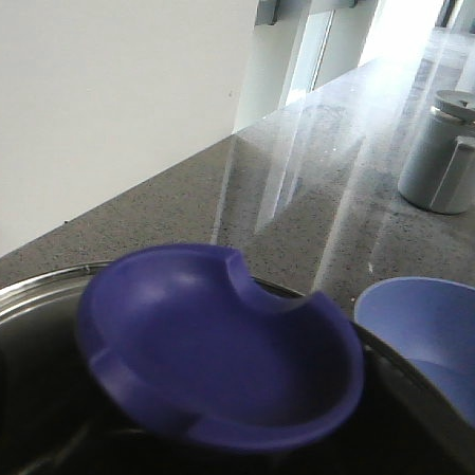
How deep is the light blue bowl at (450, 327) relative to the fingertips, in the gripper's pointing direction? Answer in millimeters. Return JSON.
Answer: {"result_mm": 223}
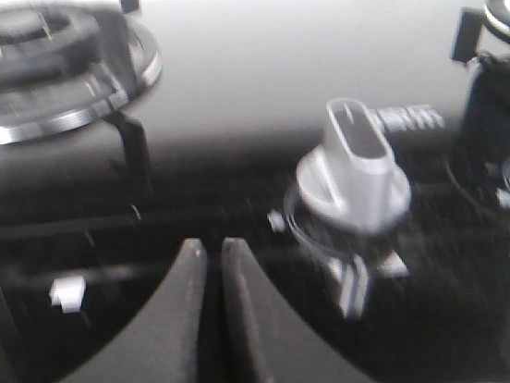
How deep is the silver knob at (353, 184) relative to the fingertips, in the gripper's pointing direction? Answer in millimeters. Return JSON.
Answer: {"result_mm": 54}
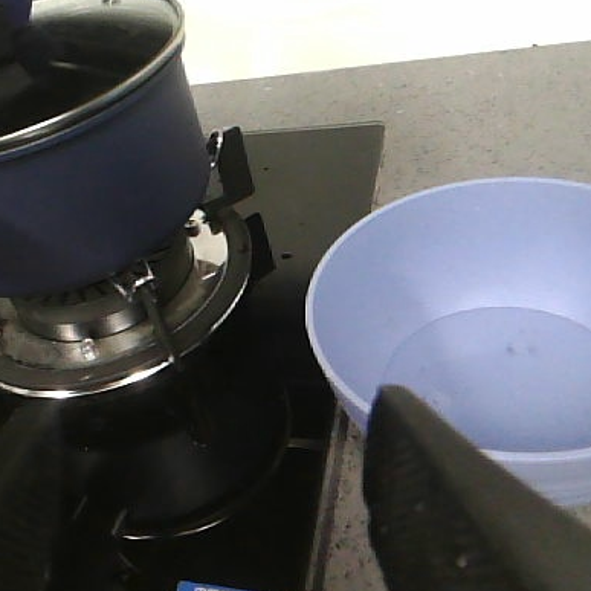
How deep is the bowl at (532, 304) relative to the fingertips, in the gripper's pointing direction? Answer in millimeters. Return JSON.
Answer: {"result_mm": 208}
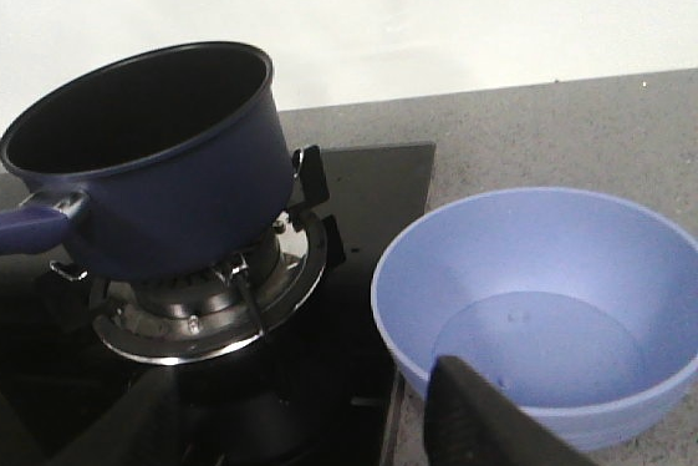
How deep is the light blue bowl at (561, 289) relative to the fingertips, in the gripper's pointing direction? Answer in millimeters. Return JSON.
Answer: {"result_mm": 211}
